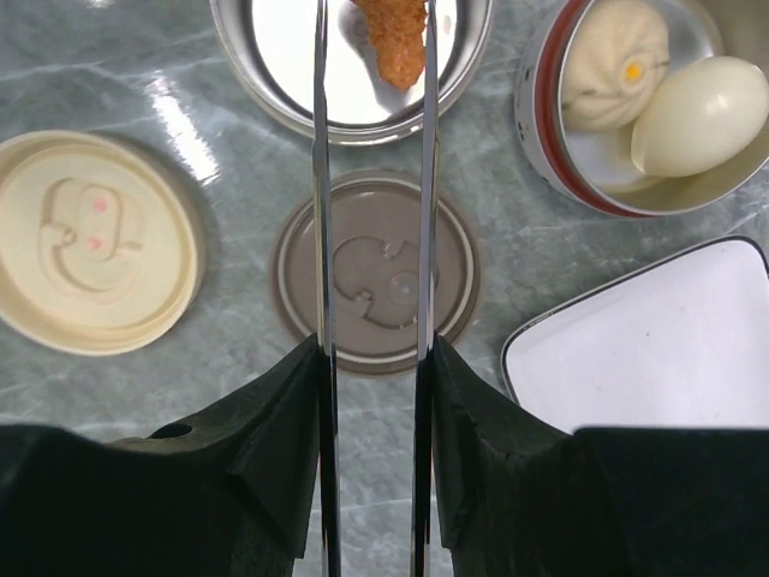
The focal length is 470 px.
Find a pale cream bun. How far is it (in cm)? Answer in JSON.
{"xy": [617, 60], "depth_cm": 20.0}
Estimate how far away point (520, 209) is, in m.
0.266
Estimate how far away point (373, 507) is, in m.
0.323
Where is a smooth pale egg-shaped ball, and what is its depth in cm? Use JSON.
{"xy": [701, 117], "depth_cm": 20.9}
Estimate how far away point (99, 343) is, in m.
0.259
